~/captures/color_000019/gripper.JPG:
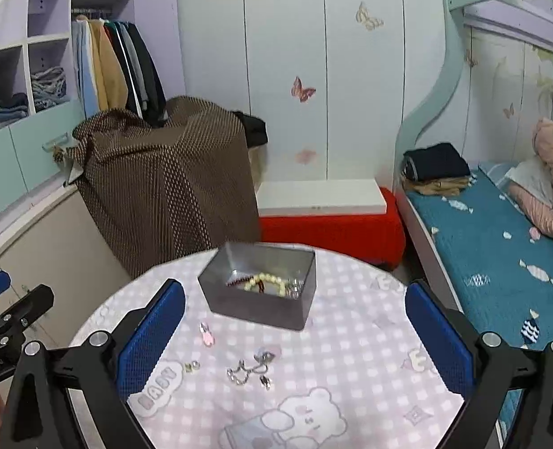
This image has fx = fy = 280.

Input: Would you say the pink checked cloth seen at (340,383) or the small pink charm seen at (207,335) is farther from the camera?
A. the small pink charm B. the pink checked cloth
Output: A. the small pink charm
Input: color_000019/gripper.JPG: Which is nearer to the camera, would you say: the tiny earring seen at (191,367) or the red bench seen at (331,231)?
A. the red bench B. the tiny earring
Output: B. the tiny earring
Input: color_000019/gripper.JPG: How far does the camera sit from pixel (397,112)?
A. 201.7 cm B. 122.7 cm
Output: B. 122.7 cm
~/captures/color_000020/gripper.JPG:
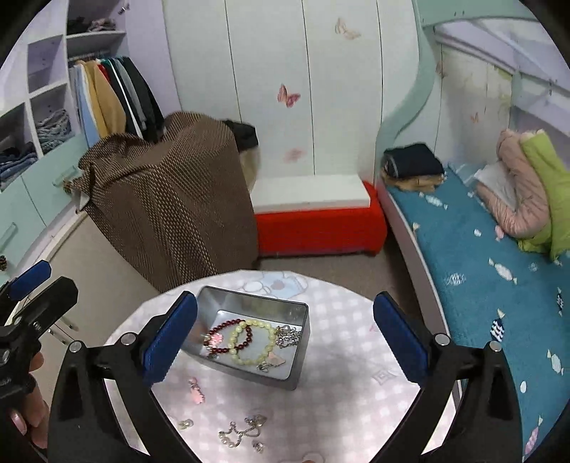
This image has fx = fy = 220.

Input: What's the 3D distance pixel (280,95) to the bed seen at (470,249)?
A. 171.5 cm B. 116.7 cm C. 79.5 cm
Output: B. 116.7 cm
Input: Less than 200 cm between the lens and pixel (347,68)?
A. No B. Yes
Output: B. Yes
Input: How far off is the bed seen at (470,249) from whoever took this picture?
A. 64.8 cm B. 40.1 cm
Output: A. 64.8 cm
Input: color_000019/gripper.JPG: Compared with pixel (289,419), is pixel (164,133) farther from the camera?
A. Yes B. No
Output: A. Yes
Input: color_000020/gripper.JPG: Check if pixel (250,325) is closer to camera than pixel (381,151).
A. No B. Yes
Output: B. Yes
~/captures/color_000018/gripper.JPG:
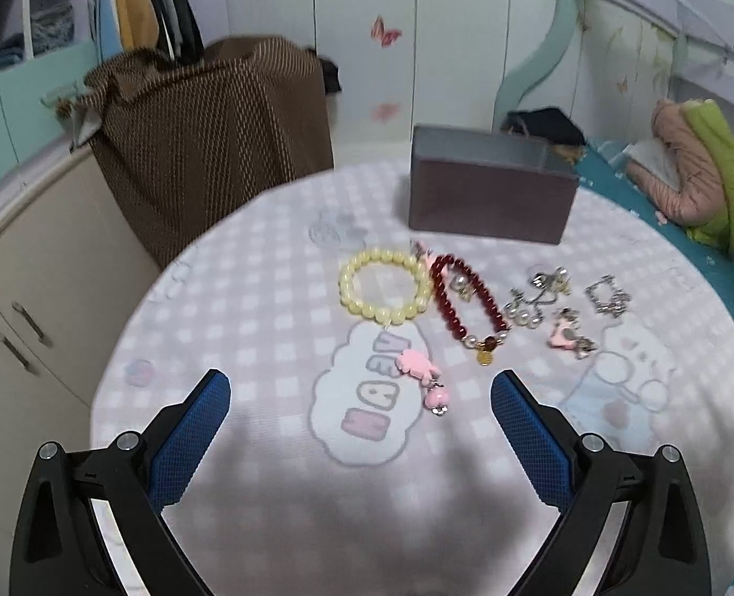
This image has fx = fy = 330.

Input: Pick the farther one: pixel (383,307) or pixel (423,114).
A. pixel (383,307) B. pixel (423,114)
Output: B. pixel (423,114)
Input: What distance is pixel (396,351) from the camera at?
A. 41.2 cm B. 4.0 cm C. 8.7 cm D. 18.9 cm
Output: D. 18.9 cm
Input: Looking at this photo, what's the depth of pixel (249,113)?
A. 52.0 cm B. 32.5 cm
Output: A. 52.0 cm
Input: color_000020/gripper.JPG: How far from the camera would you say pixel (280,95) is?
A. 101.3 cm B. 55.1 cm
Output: A. 101.3 cm
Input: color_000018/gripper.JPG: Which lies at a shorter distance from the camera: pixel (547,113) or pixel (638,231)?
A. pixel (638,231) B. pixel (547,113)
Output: A. pixel (638,231)
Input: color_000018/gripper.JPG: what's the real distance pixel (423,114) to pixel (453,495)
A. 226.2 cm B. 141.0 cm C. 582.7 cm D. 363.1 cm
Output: B. 141.0 cm
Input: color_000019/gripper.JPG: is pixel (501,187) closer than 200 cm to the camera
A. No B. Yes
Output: B. Yes
